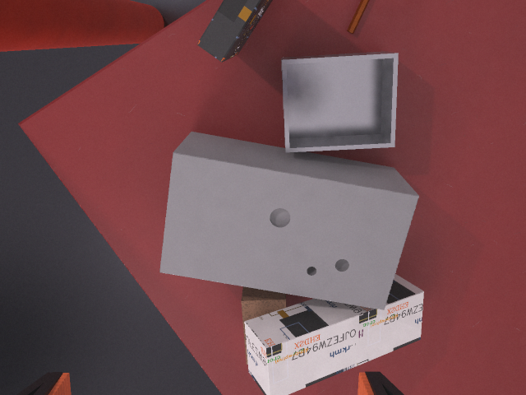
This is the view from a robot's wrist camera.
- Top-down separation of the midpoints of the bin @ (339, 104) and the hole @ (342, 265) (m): 0.114
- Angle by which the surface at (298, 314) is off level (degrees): 90
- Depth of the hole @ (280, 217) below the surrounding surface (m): 0.004
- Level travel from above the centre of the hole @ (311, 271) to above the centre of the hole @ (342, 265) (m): 0.023
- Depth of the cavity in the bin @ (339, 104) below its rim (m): 0.035
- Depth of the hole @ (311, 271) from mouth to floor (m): 0.008
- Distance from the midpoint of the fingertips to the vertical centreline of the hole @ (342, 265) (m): 0.095
